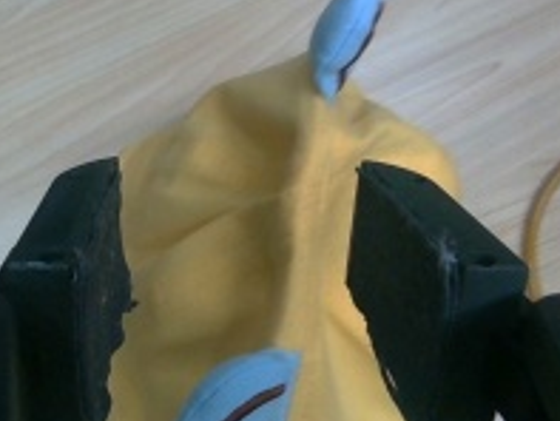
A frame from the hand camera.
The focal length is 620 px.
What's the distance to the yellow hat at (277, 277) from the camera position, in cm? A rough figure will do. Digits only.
19
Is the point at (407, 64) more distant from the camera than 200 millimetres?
yep
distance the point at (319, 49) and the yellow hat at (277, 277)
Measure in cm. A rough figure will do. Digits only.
7
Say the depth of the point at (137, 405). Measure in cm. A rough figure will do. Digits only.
25
